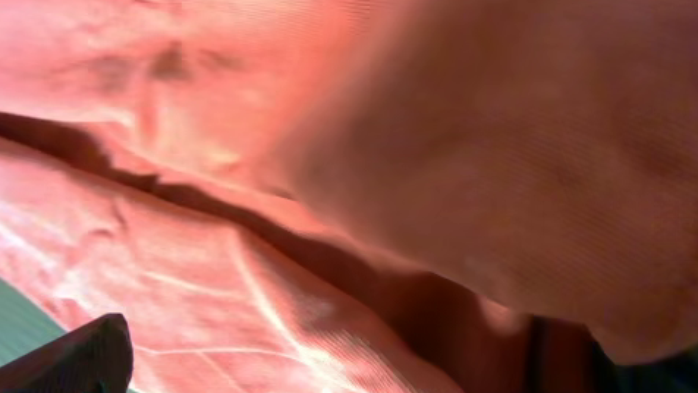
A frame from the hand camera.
<question>I'd like the distance from the camera to the point at column 164, row 301.</question>
<answer>approx. 13.5 centimetres</answer>
<question>Is distance camera to the point at column 676, row 291 smaller than 3.5 centimetres?</question>
<answer>nope</answer>
<question>Taking 5 centimetres as the threshold, is the point at column 403, row 32 beyond it from the camera?</question>
<answer>yep</answer>
<question>How much distance lies between the point at column 676, row 291 and the point at column 483, row 276, point to point?</question>
<answer>approx. 3.0 centimetres</answer>
